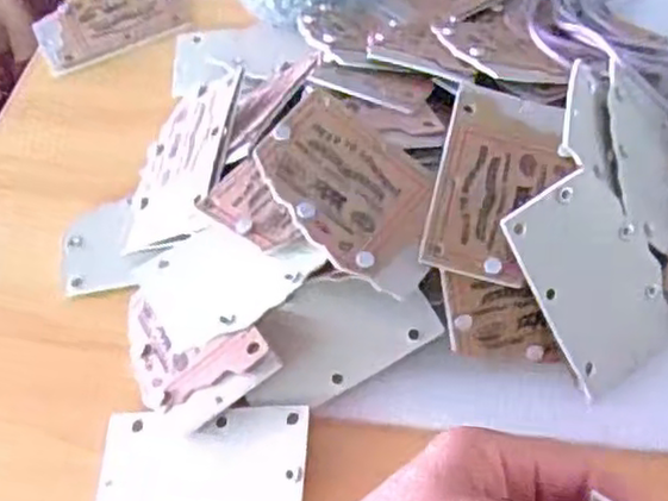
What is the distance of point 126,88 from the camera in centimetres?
47.3

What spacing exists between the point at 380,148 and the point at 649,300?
0.425ft

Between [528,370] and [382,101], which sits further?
[382,101]

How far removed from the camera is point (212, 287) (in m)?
0.326

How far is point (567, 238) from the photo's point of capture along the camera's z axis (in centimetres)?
32.0

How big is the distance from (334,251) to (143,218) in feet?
0.365

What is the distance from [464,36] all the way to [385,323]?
0.160 m

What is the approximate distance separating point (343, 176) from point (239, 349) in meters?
0.083

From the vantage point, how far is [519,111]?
35.0 cm

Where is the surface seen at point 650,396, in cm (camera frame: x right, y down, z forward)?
(13.0, 6.0, 33.0)

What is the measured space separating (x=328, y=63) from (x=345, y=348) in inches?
5.29

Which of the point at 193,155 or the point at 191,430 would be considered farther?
the point at 193,155

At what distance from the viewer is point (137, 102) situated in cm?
46.8

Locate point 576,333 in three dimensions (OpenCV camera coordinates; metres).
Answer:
(0.098, 0.034, 0.325)

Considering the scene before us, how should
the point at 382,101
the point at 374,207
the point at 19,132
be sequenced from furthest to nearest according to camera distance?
the point at 19,132 > the point at 382,101 > the point at 374,207

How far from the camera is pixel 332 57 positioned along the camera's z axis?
38.5 centimetres

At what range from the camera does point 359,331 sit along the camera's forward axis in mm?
343

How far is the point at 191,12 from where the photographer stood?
1.660ft

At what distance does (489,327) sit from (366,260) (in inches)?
2.34

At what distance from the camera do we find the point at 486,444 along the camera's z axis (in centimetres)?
26.8

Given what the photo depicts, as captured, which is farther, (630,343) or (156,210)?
(156,210)

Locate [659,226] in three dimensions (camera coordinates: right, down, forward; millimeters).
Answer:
(139, -10, 345)

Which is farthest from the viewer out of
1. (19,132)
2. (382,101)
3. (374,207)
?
(19,132)
